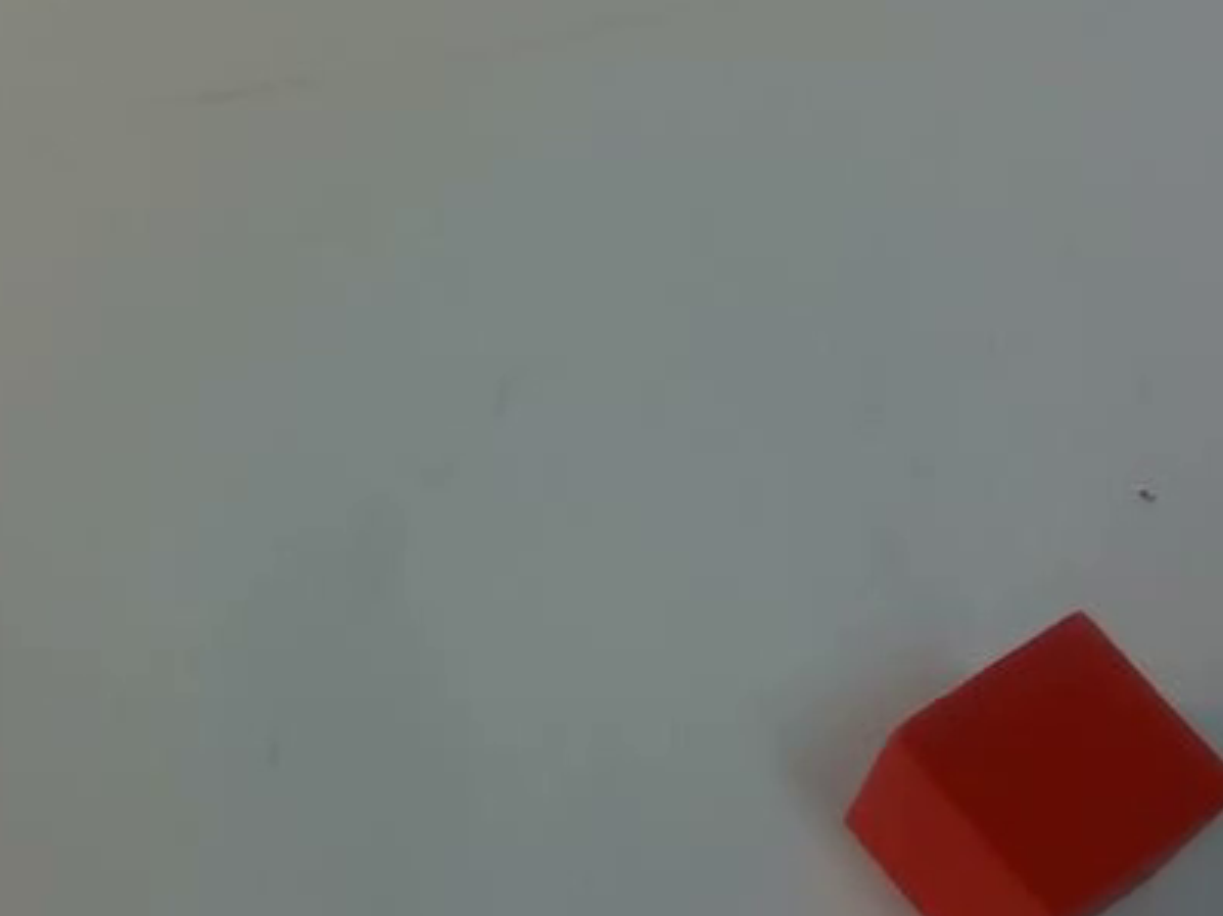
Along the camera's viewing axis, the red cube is 36.2 cm out.
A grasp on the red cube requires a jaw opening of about 6.4 cm.
